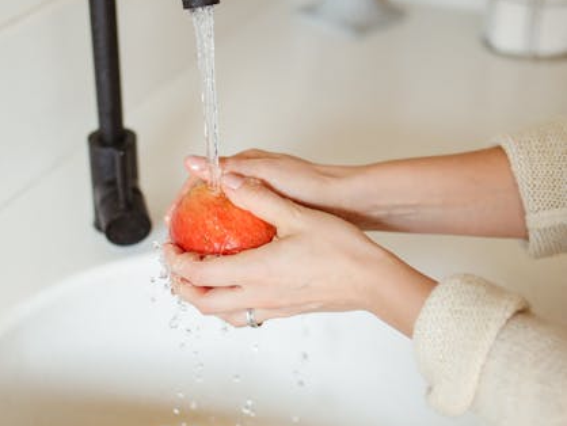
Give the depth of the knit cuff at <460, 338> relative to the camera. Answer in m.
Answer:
1.15 m
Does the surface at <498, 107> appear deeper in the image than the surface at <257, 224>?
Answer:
yes
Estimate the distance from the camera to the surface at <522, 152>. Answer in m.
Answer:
1.32 m
